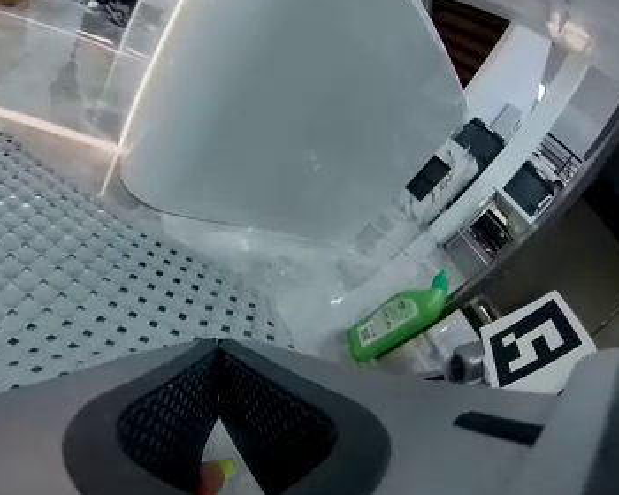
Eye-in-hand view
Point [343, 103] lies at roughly 0.458 m from the camera.
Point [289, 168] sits 0.519 m from the camera.
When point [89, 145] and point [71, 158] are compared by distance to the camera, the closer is point [71, 158].
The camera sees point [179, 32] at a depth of 0.310 m.
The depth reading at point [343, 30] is 0.342 m.
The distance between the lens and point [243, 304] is 0.442 m.
